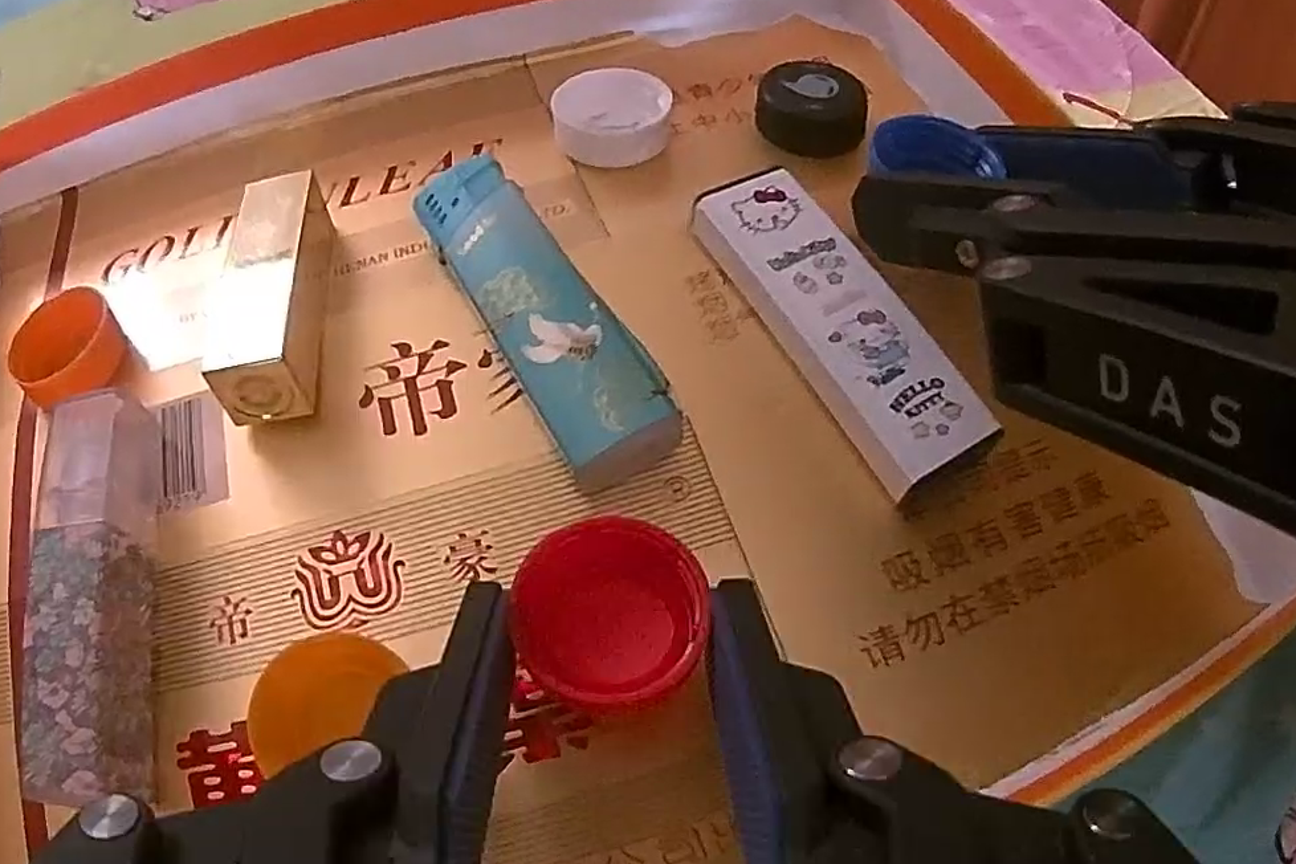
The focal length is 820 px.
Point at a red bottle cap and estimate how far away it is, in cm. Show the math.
Location: (610, 602)
Edge pixels: (609, 517), (609, 712)
Span in pixels = 712 - 517 = 195 px
Real span ≈ 3.0 cm
Distance = focal length · real span / span in pixels = 820 · 3.0 / 195 = 12.6 cm
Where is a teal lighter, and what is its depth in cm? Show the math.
Location: (573, 357)
Edge pixels: (497, 348), (592, 290)
Span in pixels = √((592 - 497)² + (348 - 290)²) = 111 px
Real span ≈ 2.1 cm
Distance = focal length · real span / span in pixels = 820 · 2.1 / 111 = 15.5 cm
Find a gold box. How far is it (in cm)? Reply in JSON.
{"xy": [264, 314], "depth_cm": 14.9}
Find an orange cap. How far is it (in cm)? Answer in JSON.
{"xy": [316, 692], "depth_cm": 11.8}
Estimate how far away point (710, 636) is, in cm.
11.8
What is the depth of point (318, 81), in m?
0.21
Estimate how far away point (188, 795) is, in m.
0.12
